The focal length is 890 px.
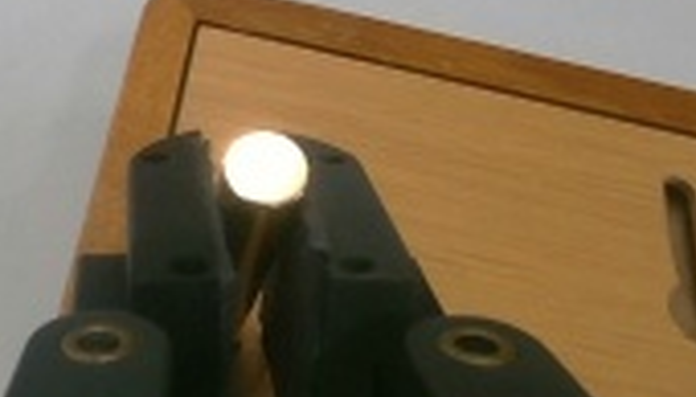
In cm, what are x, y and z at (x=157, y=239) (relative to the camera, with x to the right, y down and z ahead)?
(-1.9, 0.4, 8.7)

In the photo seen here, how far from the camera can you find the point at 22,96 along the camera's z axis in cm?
16.8

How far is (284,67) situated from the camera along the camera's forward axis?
0.159 m

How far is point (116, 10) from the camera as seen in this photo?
0.183 m

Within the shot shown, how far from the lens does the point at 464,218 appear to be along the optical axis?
0.147m

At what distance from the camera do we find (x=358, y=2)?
0.196m

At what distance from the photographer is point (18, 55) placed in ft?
0.566

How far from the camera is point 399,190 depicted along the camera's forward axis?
148 mm

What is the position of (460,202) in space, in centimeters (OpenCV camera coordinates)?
(1.7, 0.1, 14.9)

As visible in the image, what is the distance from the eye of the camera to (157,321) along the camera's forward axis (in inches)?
3.19

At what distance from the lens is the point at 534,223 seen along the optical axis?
0.492 ft

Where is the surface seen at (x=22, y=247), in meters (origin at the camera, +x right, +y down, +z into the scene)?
(-0.058, 0.009, 0.150)
